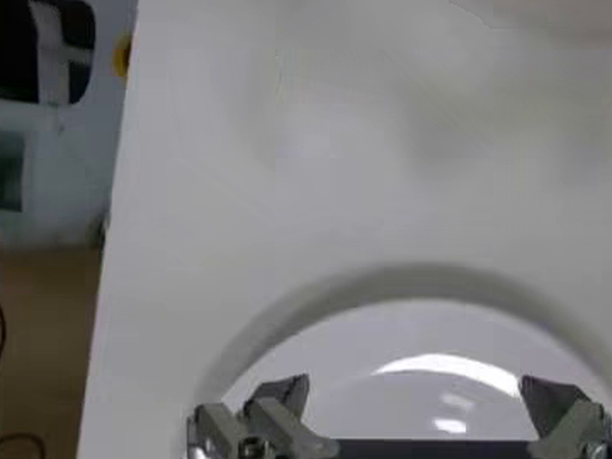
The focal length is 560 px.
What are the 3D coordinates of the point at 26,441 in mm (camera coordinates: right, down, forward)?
(-509, 391, 1089)

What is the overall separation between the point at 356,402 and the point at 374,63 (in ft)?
0.75

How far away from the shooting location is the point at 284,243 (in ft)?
1.24

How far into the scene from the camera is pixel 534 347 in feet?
1.10

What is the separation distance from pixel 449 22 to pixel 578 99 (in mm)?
106

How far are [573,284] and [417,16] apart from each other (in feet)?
0.71

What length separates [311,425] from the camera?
35.7 centimetres

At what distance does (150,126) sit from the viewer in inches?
15.49

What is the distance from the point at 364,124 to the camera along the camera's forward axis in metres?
0.38

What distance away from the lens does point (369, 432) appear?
35.6 centimetres

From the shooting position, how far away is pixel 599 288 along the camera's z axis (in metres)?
0.36

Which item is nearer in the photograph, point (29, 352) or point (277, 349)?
point (277, 349)

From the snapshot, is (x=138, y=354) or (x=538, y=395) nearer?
(x=538, y=395)

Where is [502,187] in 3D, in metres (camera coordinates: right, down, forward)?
(0.136, -0.029, 0.371)

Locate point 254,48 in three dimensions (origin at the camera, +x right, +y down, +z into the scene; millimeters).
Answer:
(-34, -123, 394)

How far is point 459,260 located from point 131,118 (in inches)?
9.44

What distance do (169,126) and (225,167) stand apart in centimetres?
4.6

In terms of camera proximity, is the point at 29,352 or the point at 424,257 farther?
the point at 29,352

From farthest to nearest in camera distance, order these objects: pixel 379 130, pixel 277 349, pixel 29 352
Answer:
1. pixel 29 352
2. pixel 379 130
3. pixel 277 349

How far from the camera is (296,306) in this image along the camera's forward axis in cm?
37.4

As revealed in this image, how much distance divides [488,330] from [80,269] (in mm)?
928

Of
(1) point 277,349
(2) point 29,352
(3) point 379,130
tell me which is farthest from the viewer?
(2) point 29,352

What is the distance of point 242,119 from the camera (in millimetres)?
389
